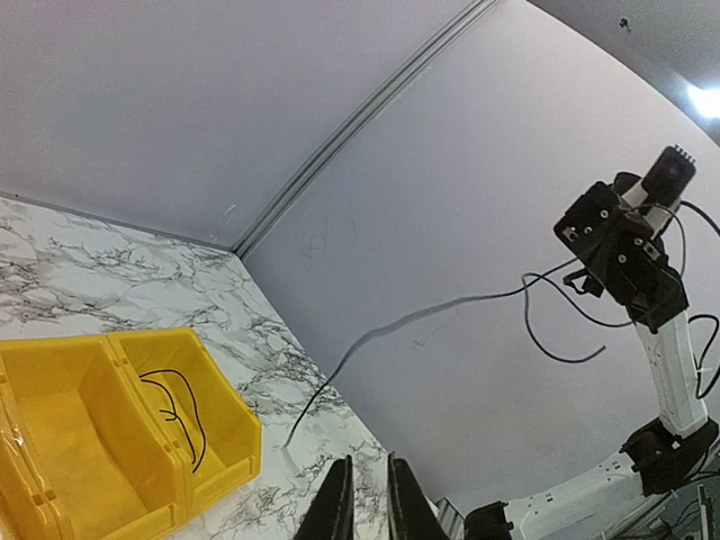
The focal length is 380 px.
Query: depth of the yellow plastic three-compartment bin at <101, 461>
In centimetres, please. Write numbers in words.
Result: twenty-six centimetres
Query: Across and up/down, how far is the yellow plastic three-compartment bin at <101, 461> from where the TCP is pointing? In centimetres, please. Write numbers in words.
Result: twenty-four centimetres to the left, seventeen centimetres down
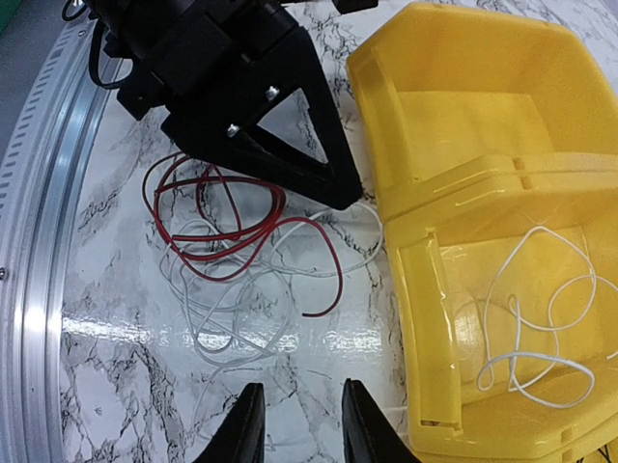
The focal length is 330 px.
Query: depth of the yellow plastic three-compartment bin at <490, 108>
In centimetres, please. Write numbers in words.
Result: twenty-two centimetres
Query: Across and up/down, how far is the yellow plastic three-compartment bin at <490, 108> from where the TCP is pointing? In centimetres, please. Write numbers in words.
Result: fifteen centimetres to the right, eight centimetres up
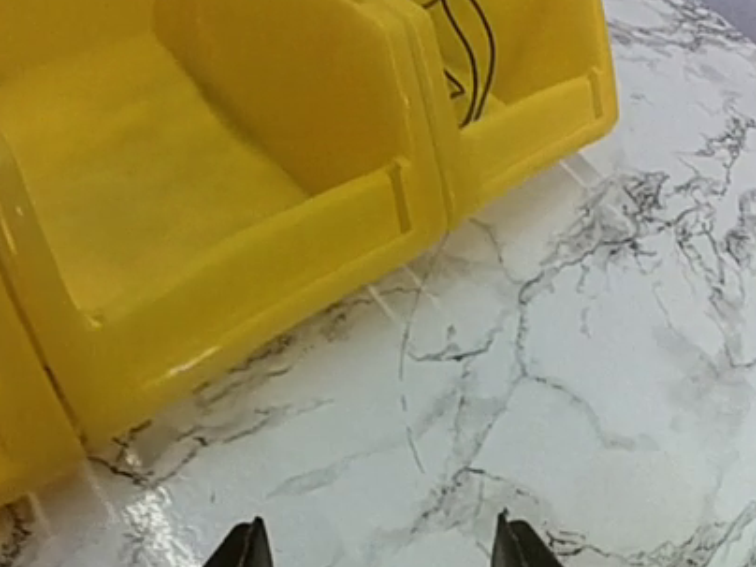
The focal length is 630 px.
Query: depth of the yellow plastic three-compartment bin at <549, 107>
In centimetres, please. Write numbers in words.
Result: twenty-three centimetres
Query: Across and up/down, how far is the yellow plastic three-compartment bin at <549, 107> from where the TCP is pointing? In centimetres, please. Write numbers in words.
Result: six centimetres to the right, three centimetres up
